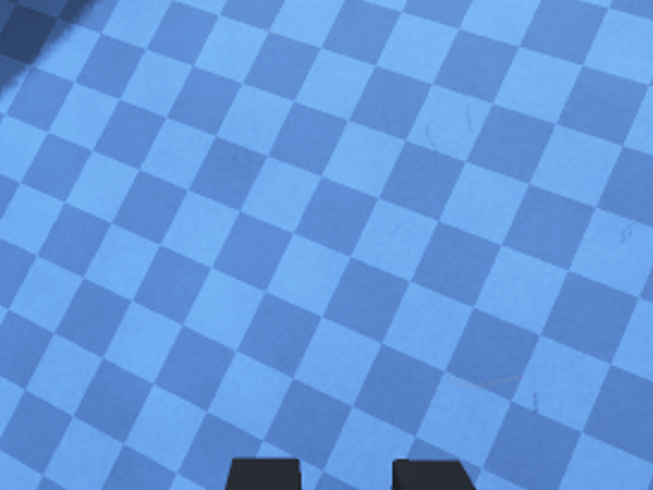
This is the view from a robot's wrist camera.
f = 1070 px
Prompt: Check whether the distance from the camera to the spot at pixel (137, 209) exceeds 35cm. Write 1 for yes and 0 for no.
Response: 0

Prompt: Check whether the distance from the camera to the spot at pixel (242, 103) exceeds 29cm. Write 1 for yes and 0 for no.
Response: 0

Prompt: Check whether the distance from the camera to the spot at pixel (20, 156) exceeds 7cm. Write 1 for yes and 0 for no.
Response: 1

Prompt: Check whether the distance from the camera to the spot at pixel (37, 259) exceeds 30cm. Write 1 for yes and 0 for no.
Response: 0

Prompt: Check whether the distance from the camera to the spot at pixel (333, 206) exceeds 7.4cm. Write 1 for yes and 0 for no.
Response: 1

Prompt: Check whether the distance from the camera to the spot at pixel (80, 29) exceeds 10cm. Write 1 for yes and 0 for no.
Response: 1

